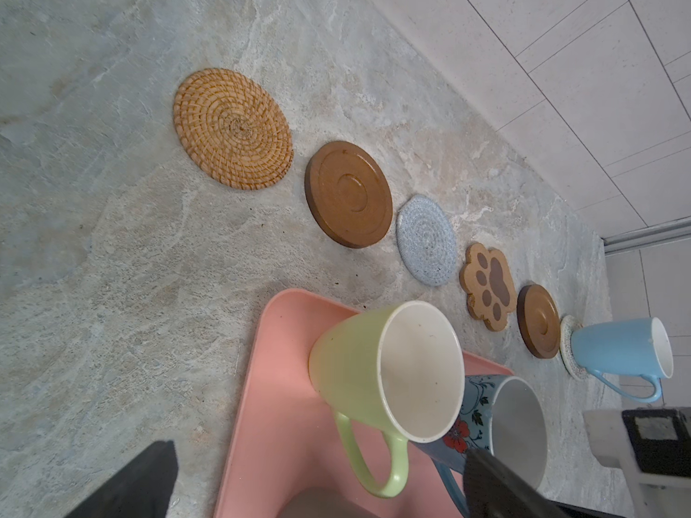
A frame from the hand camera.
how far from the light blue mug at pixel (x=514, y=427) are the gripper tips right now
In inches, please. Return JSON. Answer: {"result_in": 10.2}
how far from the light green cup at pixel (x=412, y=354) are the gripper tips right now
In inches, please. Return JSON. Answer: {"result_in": 6.8}
